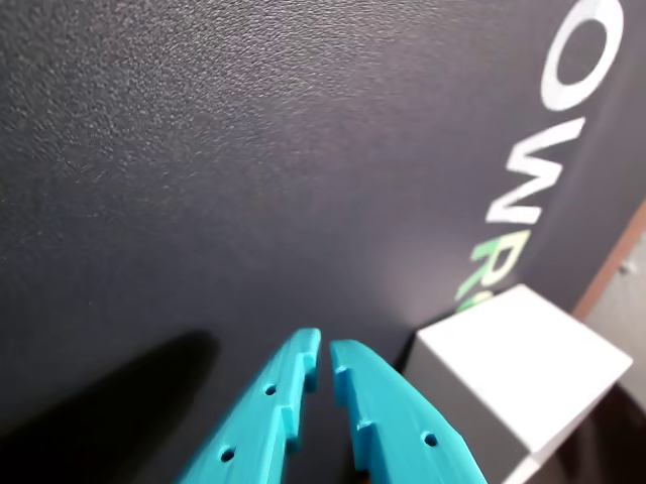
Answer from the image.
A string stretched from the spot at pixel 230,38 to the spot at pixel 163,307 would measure 7.8 centimetres.
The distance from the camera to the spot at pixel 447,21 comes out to 11.5 centimetres.
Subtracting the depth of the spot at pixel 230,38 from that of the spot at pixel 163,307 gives 2.8 centimetres.
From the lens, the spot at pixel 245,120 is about 9.6 centimetres away.
